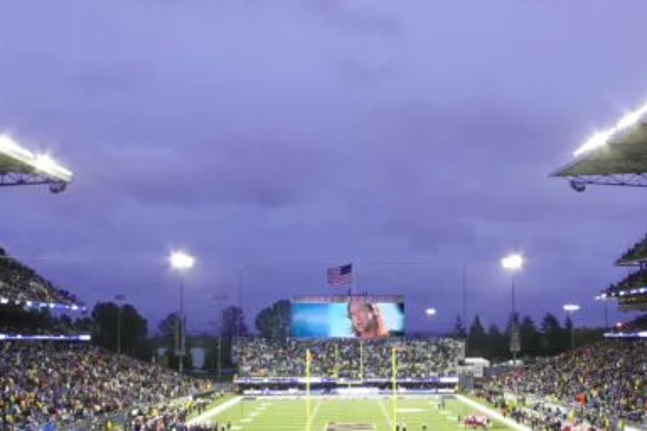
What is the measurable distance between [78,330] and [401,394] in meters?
26.8

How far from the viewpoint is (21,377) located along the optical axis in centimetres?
4006

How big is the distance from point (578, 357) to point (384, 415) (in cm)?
1876

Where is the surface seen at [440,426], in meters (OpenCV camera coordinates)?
(6.38, 11.51, 42.77)

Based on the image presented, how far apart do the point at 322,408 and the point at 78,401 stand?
60.9 feet

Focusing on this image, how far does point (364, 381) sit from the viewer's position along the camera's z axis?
232 ft

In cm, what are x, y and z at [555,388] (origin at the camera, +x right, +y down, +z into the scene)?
(1576, 1174, 5339)

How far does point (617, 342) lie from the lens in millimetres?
59000

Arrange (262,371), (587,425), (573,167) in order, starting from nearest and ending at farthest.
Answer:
1. (587,425)
2. (573,167)
3. (262,371)

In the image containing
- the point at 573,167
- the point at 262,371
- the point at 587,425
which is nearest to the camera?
the point at 587,425

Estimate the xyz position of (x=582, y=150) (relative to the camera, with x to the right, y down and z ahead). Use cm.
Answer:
(1502, -371, 4663)

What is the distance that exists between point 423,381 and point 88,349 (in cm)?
3126

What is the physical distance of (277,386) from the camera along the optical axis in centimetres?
7162

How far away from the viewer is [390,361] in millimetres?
75206

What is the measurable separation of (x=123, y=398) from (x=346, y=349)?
3402 cm

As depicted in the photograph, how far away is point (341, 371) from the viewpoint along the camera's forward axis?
7379 cm

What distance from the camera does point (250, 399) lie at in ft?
204

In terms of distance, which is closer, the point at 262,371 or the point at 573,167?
the point at 573,167

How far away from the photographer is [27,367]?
42649mm

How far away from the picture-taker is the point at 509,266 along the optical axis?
61477mm

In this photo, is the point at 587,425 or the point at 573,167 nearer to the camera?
the point at 587,425

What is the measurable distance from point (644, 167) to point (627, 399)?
1741 centimetres
